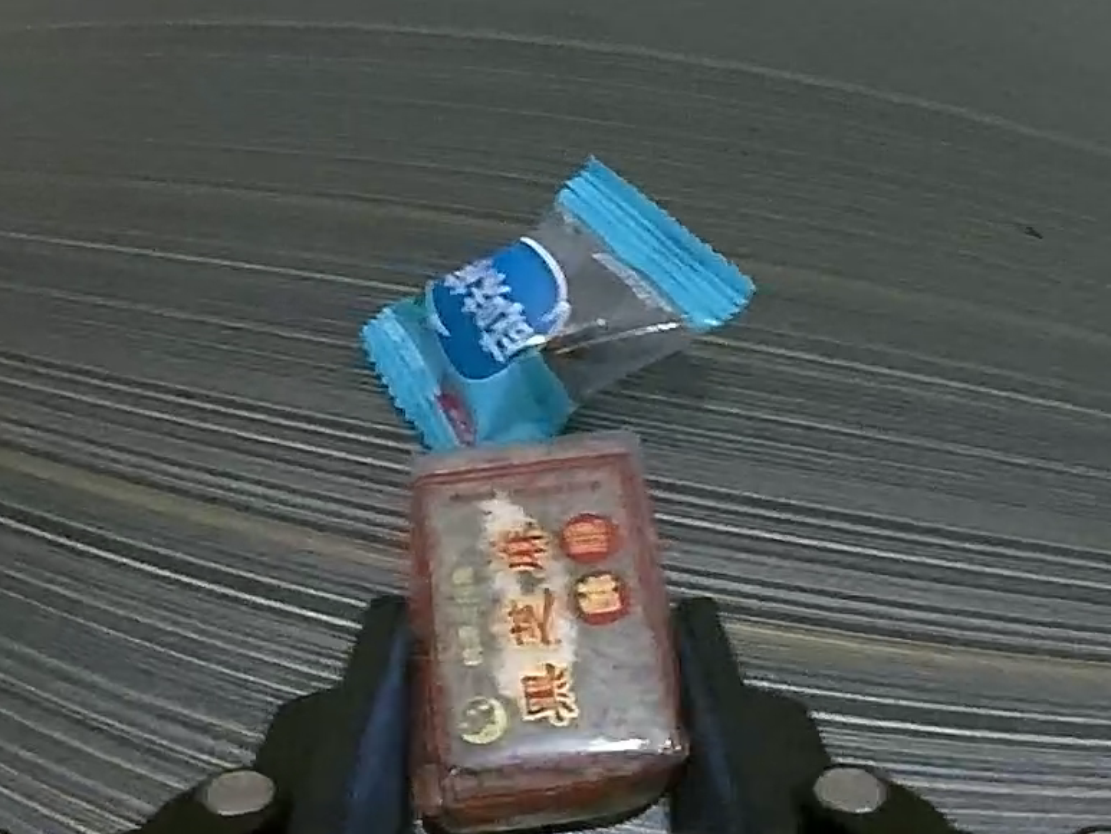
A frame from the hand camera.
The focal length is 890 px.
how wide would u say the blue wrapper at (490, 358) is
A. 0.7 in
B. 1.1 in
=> B
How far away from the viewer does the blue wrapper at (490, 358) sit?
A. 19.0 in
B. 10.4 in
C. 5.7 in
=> C
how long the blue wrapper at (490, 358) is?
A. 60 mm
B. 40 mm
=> A
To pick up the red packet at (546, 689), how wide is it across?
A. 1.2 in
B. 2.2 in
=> A
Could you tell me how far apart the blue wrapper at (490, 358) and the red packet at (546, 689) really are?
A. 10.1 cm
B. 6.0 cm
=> B
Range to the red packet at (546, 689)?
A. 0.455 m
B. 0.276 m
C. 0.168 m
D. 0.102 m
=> D
